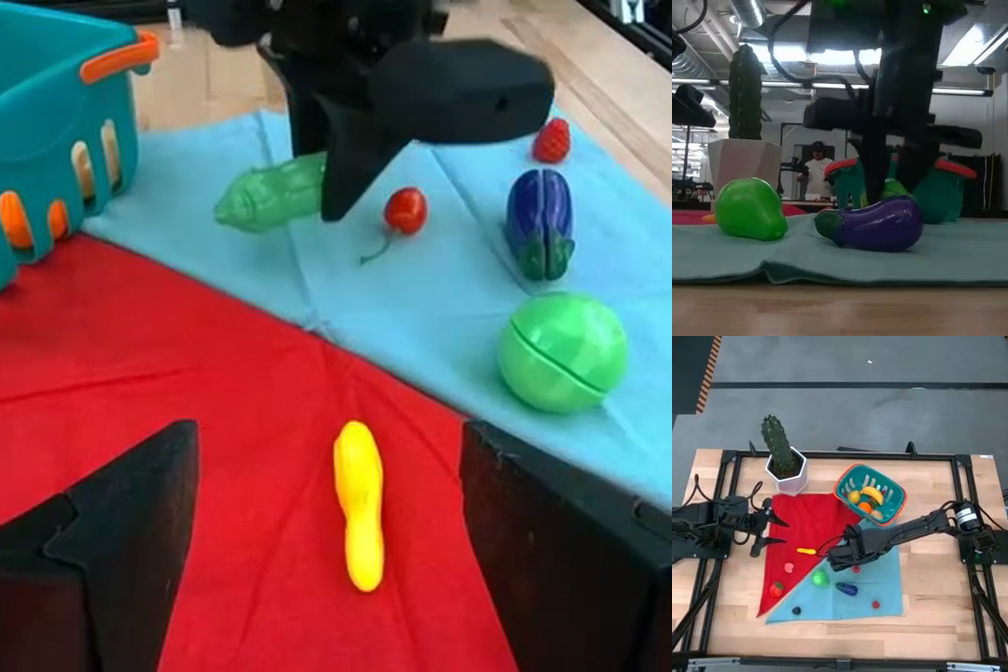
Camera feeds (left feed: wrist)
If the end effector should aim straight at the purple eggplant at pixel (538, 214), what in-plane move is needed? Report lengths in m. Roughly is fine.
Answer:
Right: 0.12 metres, then up: 0.01 metres
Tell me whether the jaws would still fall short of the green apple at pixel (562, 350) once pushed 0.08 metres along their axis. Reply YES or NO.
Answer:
YES
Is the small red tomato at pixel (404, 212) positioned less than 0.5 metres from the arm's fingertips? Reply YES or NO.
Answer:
YES
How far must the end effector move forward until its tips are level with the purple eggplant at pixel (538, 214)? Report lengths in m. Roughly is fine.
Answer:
About 0.22 metres
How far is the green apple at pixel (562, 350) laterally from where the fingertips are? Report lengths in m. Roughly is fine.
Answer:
Right: 0.10 metres
